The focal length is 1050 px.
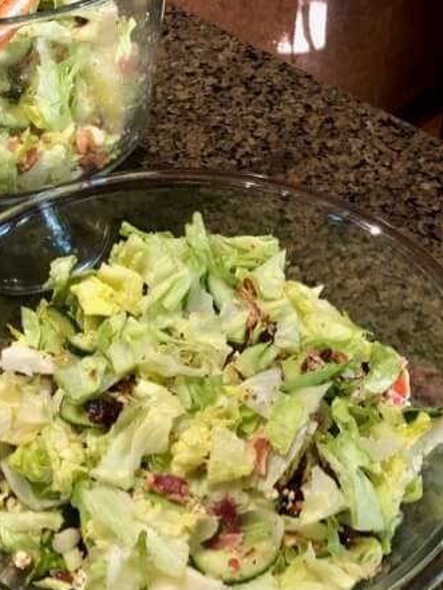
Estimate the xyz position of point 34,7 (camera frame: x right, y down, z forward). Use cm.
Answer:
(-14, -22, 78)

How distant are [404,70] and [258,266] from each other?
1927mm

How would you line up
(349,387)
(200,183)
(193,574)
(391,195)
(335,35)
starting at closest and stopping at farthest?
(193,574)
(349,387)
(200,183)
(391,195)
(335,35)

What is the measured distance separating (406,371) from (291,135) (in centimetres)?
38

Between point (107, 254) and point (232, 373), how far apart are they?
0.62ft

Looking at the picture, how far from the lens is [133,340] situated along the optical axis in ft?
2.15

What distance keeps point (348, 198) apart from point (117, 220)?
0.24 meters

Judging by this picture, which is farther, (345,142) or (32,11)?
(345,142)

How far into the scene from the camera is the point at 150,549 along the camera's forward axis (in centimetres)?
56

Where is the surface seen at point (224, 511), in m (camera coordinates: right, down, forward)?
(0.00, 0.12, 0.60)

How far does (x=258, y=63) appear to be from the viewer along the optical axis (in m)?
1.13

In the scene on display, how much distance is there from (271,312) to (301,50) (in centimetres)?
159

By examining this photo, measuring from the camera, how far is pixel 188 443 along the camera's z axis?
1.99 ft

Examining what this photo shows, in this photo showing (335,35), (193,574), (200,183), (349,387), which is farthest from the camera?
(335,35)

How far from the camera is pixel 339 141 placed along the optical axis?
40.1 inches

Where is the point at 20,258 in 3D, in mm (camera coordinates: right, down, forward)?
(-151, -27, 781)

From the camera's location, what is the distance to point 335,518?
61cm

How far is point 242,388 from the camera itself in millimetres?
647

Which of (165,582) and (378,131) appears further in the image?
(378,131)

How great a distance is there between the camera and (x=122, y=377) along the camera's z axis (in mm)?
646

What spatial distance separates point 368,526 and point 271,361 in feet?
0.41

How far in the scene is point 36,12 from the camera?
0.74 meters

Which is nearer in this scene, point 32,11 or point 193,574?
point 193,574
